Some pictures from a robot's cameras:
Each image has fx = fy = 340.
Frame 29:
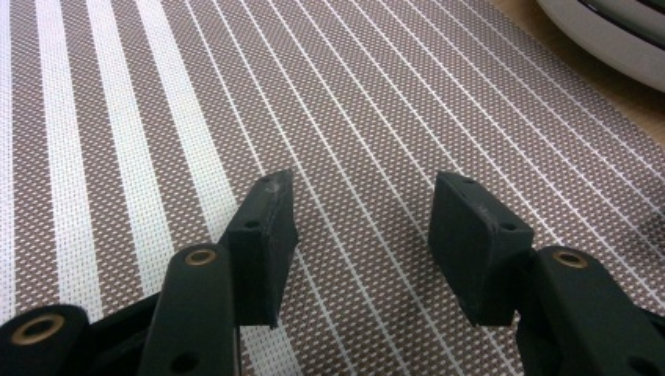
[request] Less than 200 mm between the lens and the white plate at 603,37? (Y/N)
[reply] Y
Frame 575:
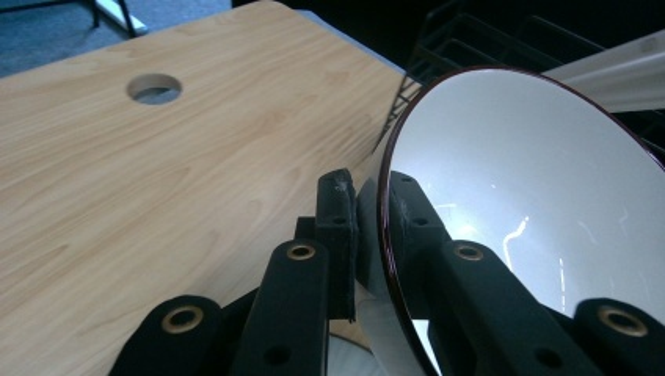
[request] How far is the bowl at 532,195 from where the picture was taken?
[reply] Approximately 172 mm
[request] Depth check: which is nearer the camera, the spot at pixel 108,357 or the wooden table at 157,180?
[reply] The spot at pixel 108,357
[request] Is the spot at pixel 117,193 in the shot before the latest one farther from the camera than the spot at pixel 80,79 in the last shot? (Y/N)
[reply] N
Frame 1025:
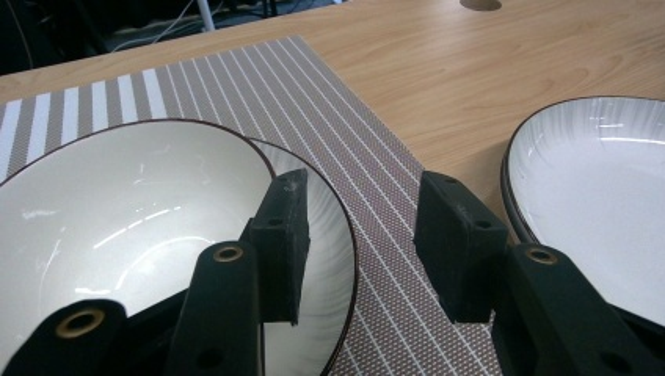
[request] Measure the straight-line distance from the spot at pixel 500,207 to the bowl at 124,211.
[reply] Approximately 210 mm
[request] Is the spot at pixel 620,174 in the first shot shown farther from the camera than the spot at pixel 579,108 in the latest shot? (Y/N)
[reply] N
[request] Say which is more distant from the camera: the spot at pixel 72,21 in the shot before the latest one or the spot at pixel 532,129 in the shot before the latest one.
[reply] The spot at pixel 72,21 in the shot before the latest one
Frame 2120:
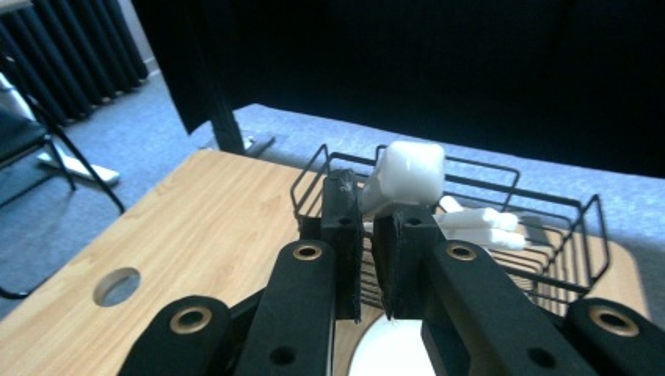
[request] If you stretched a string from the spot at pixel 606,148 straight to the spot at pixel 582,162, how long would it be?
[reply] Approximately 75 mm
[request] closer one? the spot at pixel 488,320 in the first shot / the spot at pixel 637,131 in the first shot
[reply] The spot at pixel 488,320 in the first shot
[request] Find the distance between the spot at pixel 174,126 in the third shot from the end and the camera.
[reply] Approximately 307 mm
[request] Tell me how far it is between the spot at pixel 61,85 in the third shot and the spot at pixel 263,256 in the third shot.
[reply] Approximately 358 mm
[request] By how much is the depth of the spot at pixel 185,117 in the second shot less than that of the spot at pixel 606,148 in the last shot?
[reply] 699 mm
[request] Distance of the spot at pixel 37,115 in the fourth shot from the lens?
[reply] Approximately 1107 mm
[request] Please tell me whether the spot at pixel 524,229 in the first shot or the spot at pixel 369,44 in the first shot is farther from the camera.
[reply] The spot at pixel 369,44 in the first shot
